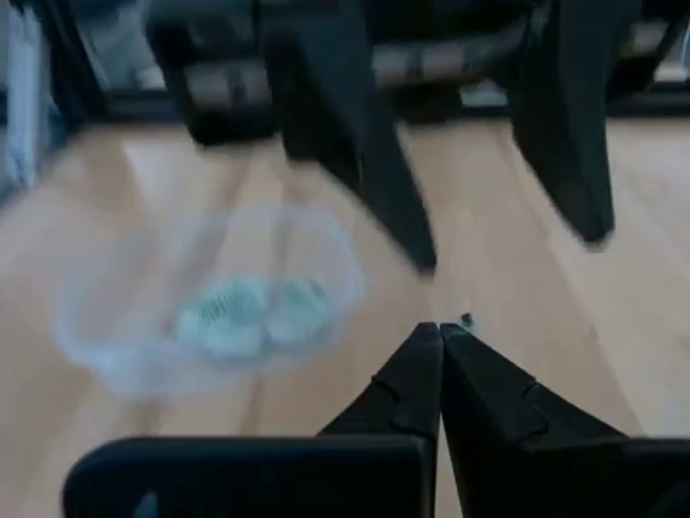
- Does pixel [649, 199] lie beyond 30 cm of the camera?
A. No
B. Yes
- B.
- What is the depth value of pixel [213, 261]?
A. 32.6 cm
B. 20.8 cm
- A.
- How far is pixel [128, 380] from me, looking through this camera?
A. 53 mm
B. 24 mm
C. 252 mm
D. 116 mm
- C.
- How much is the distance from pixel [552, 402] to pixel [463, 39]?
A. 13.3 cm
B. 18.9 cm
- A.
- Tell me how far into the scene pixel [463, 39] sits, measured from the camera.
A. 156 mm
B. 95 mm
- A.
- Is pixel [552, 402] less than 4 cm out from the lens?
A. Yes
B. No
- B.
